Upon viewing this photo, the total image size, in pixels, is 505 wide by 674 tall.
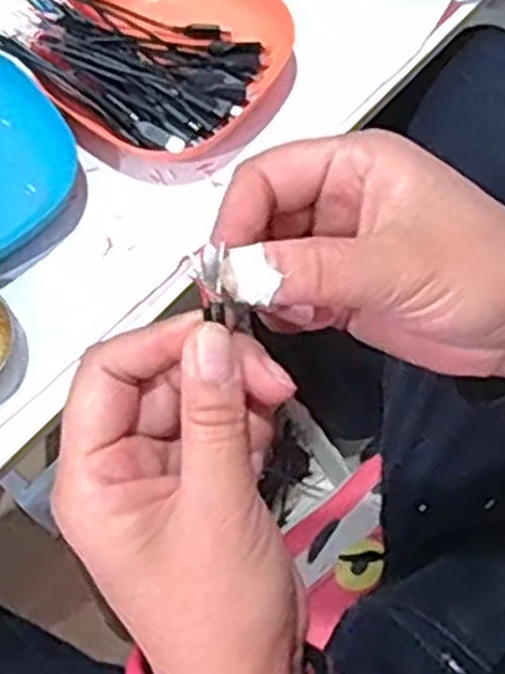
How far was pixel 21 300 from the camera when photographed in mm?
481

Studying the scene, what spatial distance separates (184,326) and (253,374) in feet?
0.088

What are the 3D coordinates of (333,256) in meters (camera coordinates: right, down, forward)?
(0.025, -0.025, 0.275)

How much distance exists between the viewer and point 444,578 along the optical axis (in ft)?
1.442

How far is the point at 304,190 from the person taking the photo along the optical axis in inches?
11.74

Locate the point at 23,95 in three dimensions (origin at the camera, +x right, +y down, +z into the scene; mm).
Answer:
(-136, -144, 511)

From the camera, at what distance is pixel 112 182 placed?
507 millimetres

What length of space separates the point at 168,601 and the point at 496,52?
42.2 cm

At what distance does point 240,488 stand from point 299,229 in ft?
0.304

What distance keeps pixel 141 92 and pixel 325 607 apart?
0.343 m

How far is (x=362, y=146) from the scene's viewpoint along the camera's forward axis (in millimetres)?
297

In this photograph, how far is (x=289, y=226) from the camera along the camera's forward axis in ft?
1.020

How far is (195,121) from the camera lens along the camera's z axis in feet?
1.614

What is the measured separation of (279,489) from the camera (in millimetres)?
939

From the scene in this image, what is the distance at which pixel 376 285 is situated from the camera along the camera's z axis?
277 millimetres

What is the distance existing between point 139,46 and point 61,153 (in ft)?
0.268

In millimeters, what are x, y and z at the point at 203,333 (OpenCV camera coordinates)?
(-16, -2, 281)
